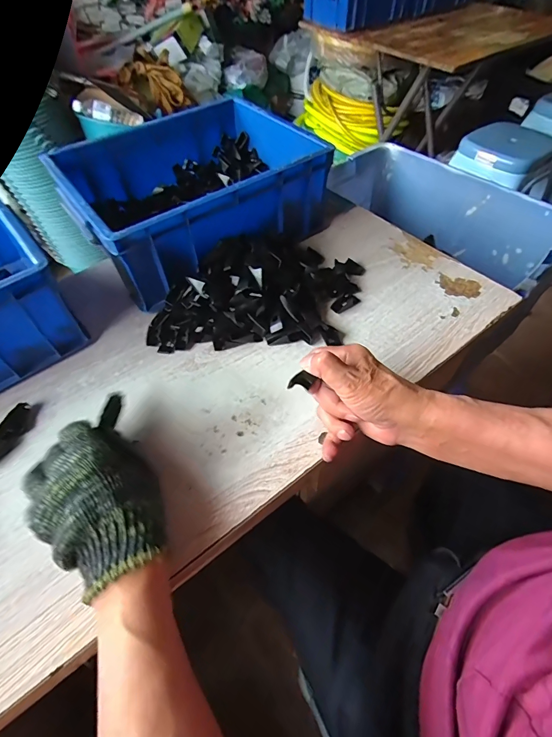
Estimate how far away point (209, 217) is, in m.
0.511
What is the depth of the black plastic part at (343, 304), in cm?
51.0
